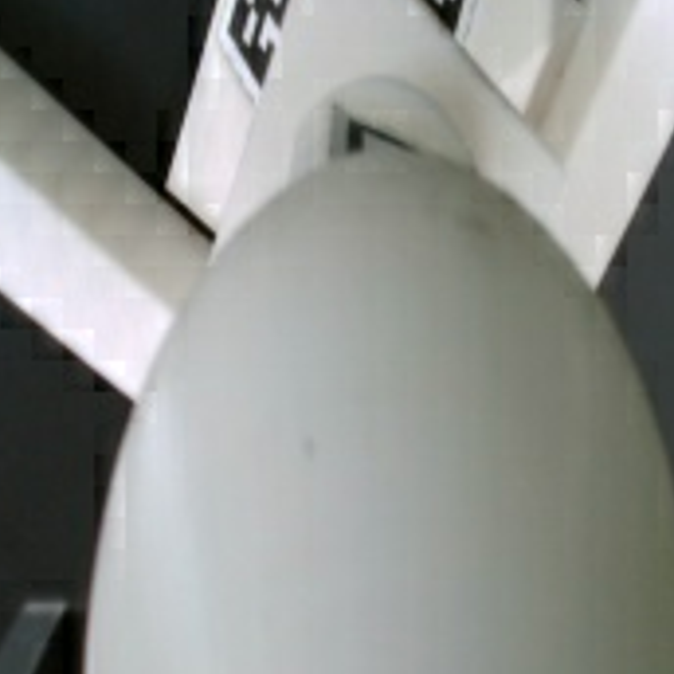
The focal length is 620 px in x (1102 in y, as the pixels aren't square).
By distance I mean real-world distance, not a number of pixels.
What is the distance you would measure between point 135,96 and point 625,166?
13.6cm

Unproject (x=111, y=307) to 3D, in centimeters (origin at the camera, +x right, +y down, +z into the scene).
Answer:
(-6.0, -0.4, 17.1)

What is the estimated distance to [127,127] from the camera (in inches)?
7.37

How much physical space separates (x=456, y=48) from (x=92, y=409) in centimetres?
15.2

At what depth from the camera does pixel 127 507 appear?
0.185 feet

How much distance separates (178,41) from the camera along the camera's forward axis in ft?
0.59

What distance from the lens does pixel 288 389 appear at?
0.05m

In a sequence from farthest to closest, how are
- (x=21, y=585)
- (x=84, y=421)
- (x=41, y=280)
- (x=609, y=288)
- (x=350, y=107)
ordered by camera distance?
(x=21, y=585), (x=84, y=421), (x=609, y=288), (x=41, y=280), (x=350, y=107)

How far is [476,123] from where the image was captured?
117mm

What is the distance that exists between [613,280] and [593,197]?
4.8cm

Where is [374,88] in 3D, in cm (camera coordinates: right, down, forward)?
(0.7, -2.5, 11.0)

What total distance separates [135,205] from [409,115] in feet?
0.34

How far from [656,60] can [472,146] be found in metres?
0.06

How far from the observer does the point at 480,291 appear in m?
0.05

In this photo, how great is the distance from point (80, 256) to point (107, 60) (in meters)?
0.04

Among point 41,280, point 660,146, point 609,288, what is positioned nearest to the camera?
point 660,146

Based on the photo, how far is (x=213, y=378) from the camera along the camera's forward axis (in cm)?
5.2

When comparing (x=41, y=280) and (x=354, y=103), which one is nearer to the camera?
(x=354, y=103)

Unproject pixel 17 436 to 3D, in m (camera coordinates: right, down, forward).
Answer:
(-0.108, 0.019, 0.219)

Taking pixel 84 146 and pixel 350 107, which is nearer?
pixel 350 107

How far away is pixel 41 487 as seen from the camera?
225mm

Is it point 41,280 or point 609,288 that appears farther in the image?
point 609,288

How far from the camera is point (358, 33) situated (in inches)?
4.46
